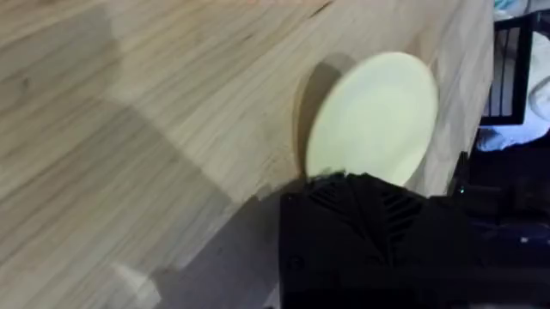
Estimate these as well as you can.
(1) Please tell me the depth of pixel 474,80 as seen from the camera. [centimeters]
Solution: 62.5
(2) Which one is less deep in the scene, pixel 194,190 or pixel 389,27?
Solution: pixel 194,190
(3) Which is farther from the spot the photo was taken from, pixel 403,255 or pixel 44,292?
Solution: pixel 403,255
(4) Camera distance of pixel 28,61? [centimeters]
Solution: 8.5
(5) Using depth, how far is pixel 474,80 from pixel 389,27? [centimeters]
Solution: 46.5
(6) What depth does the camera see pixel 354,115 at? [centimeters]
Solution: 18.6
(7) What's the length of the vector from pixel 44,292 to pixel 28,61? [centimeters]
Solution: 6.6
